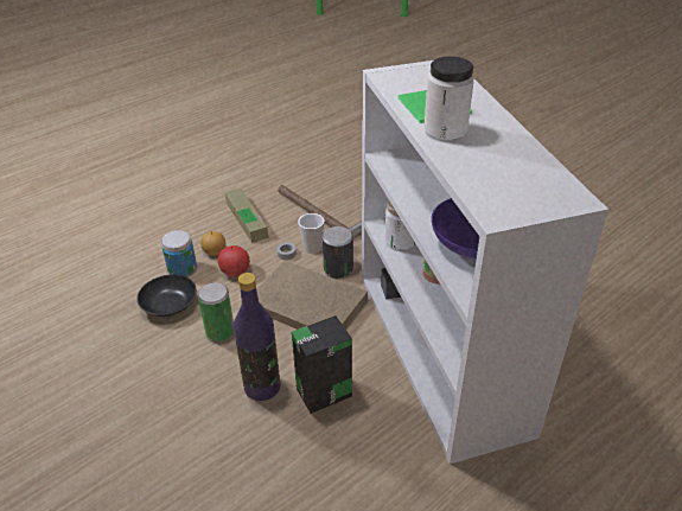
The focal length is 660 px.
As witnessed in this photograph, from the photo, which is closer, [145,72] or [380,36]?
[145,72]

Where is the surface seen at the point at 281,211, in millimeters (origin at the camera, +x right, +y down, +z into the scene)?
(-165, -122, 1839)

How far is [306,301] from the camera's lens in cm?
152.4

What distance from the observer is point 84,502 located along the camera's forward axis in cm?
118.4

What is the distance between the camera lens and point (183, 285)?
1.59 m

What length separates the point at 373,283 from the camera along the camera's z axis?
62.36 inches

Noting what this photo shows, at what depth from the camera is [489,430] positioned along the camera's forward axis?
1.19m

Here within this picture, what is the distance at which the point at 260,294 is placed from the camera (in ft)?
5.07

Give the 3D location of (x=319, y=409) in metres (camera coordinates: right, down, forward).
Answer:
(-0.043, 0.308, 1.323)

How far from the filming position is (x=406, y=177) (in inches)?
51.16

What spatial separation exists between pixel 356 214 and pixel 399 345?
1.667ft

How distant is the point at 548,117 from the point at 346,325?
46.56 inches

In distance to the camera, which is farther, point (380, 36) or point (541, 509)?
point (380, 36)

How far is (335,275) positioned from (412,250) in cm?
27.7

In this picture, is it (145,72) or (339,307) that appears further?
(145,72)

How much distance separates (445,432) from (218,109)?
1475 millimetres

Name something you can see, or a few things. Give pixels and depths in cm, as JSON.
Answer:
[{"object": "can", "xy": [338, 251], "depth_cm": 156.5}, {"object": "jar", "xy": [179, 253], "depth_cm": 158.5}, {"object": "box", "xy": [323, 363], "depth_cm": 124.1}, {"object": "bottle", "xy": [255, 344], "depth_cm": 123.7}]

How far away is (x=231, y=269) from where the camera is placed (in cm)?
159.2
